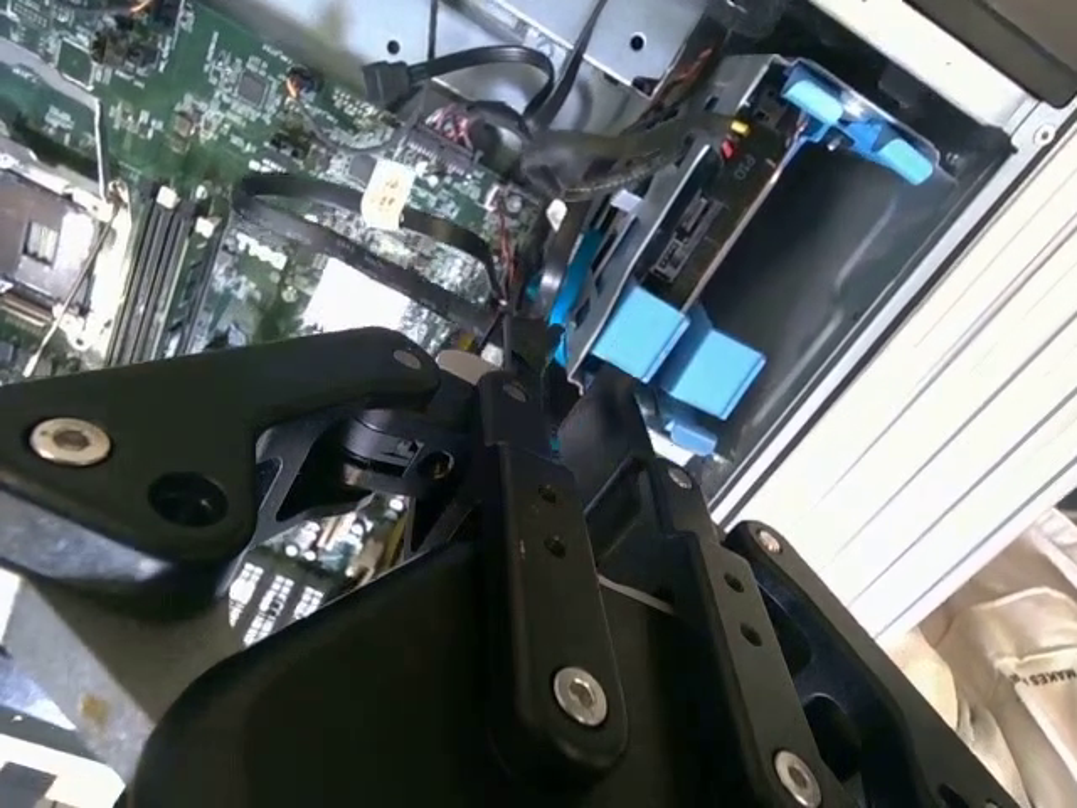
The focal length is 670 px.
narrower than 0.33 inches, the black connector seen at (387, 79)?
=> no
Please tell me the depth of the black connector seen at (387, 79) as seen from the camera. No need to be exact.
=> 11 inches
